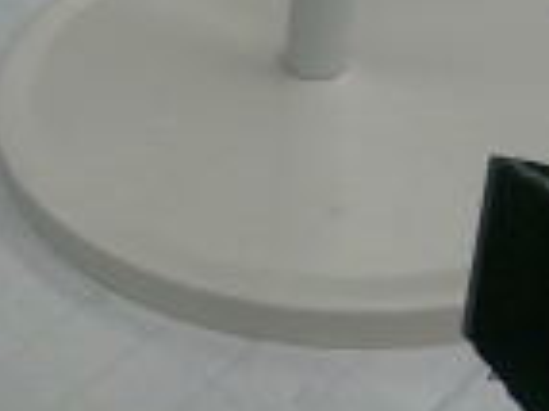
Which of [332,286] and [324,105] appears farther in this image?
[324,105]

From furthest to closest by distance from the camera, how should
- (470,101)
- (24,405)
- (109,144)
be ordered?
(470,101) → (109,144) → (24,405)

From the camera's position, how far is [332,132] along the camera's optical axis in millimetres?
247

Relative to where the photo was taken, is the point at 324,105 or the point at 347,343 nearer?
the point at 347,343

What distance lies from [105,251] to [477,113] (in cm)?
11.5

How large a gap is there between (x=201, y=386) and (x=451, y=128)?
10.6cm

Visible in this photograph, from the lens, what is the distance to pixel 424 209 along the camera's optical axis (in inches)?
8.81

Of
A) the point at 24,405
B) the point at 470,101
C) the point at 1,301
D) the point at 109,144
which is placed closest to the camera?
the point at 24,405

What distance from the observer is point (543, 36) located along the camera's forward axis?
0.944 ft

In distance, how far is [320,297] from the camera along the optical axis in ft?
0.65

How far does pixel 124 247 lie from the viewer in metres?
0.21

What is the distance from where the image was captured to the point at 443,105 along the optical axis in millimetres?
258

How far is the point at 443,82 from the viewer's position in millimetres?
267

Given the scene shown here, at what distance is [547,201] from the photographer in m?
0.10

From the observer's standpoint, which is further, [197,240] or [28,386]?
[197,240]

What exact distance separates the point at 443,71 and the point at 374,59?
0.02 meters

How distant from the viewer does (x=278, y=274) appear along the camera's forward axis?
20.3 cm

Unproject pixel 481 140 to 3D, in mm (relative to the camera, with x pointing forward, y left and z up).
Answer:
(247, -54, 18)

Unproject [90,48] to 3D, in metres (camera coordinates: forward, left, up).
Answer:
(0.278, 0.062, 0.054)

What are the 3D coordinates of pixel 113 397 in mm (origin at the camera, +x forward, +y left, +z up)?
(188, 36, -44)

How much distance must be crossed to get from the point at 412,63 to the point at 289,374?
0.394 feet

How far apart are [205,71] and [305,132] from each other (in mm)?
44

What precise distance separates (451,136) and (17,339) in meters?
0.13
